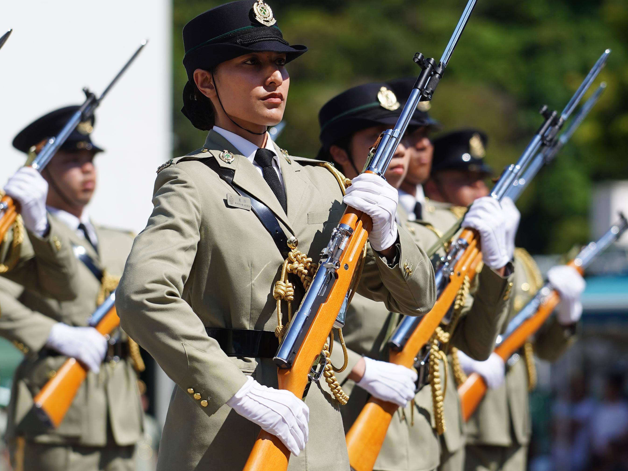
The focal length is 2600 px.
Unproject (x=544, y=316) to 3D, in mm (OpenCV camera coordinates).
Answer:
(1120, 394, 12661)

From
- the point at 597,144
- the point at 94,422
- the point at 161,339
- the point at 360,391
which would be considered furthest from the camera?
the point at 597,144

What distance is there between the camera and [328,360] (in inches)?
276

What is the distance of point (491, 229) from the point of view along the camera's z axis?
29.5 ft

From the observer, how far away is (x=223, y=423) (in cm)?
671

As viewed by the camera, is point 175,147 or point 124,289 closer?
point 124,289

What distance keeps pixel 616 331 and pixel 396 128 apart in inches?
691

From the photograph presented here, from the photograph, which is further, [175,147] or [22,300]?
[175,147]

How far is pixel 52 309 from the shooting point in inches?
473

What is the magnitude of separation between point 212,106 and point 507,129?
71578 millimetres

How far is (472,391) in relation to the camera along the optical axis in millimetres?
11951

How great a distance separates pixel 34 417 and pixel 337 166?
194 centimetres

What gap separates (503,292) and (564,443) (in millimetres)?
12175

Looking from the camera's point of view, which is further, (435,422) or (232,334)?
(435,422)

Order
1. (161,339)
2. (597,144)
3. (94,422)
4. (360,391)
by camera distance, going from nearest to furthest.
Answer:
(161,339), (360,391), (94,422), (597,144)

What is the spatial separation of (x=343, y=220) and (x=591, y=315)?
570 inches

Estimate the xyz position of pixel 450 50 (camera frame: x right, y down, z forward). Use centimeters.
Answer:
(39, -53, 749)

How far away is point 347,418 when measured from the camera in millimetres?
9187

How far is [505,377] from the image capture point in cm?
1286

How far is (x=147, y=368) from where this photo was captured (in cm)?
2297

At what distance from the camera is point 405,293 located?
7.16 m

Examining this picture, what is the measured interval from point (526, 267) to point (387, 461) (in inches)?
178

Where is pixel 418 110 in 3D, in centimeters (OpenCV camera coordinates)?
(43, -52, 1074)
